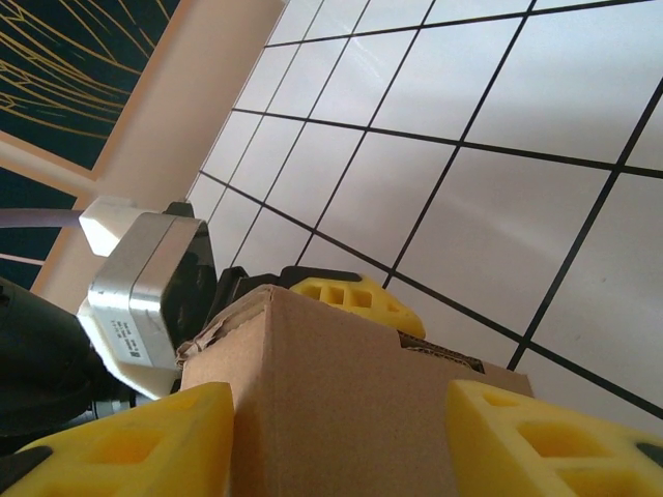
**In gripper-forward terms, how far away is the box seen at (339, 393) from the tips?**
0.7 centimeters.

